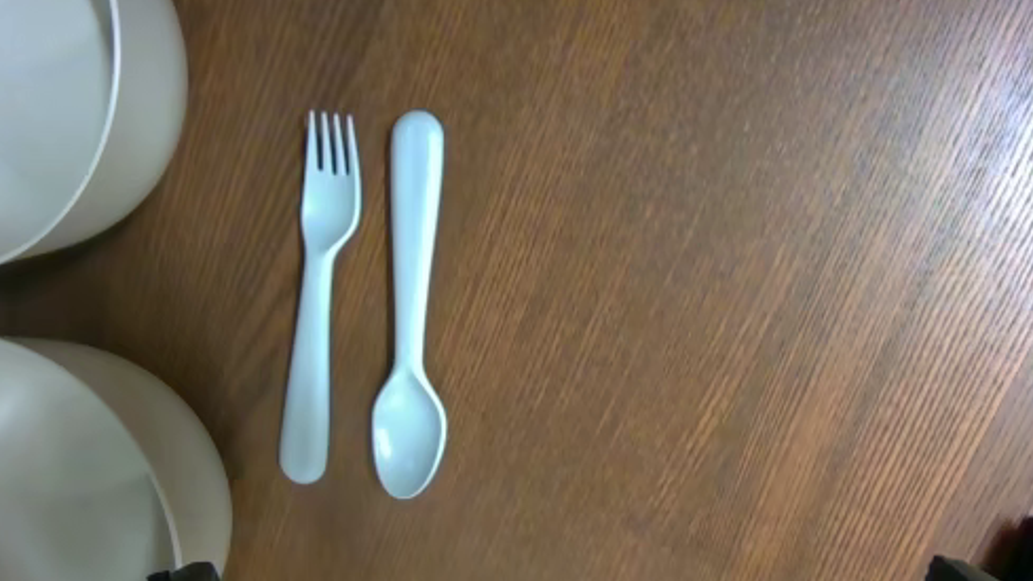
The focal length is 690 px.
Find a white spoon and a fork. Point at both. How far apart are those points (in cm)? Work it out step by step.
White spoon: pixel (408, 413), depth: about 29.5 cm
Fork: pixel (330, 212), depth: about 28.8 cm
Offset in the image plane: about 9.1 cm
Depth offset = 29.5 - 28.8 = 0.7 cm
Straight-line distance = sqrt(offset in the image plane^2 + depth offset^2) = sqrt(9.1^2 + 0.7^2) = 9.1 cm
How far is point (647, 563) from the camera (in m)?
0.300
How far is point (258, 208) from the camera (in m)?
0.298
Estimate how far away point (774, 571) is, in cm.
29.4
